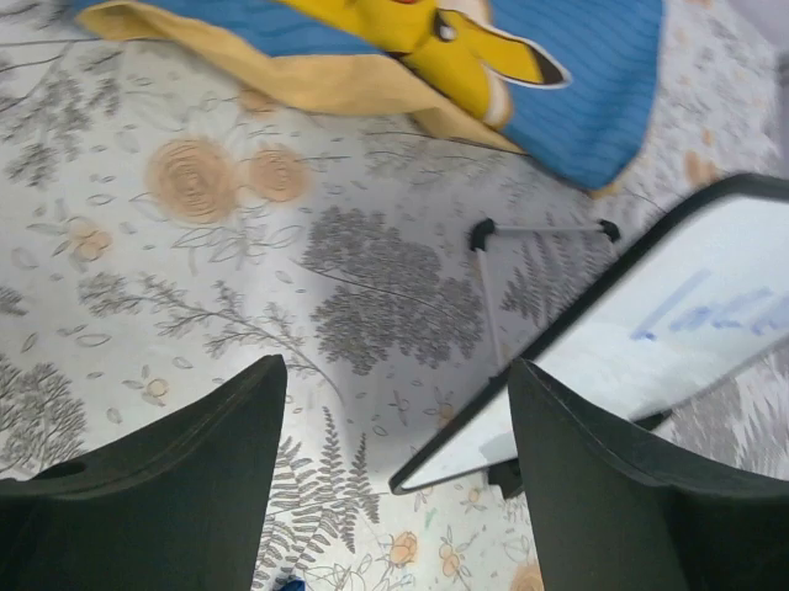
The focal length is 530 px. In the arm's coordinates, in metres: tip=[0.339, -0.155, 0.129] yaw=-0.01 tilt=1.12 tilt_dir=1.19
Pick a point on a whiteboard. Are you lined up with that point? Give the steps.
Whiteboard: at (747, 265)
Going straight down, the gripper lands at: (242, 365)
Error right in the image ≈ 0.120 m
Error up in the image ≈ 0.036 m
Image right, in the arm's axes = (cos(yaw), sin(yaw)) = (cos(-0.01), sin(-0.01)) = (1.000, -0.010)
Image up, in the arm's axes = (-sin(yaw), cos(yaw)) = (0.010, 1.000)
Move = error right * image right + error up * image up = 0.120 * (1.000, -0.010) + 0.036 * (0.010, 1.000) = (0.120, 0.035) m
Target = tip + move = (0.339, -0.155) + (0.120, 0.035) = (0.459, -0.120) m
Length of the move = sqrt(0.120^2 + 0.035^2) = 0.125 m
Lined up (within 0.02 m)? 0.125 >= 0.02, so no
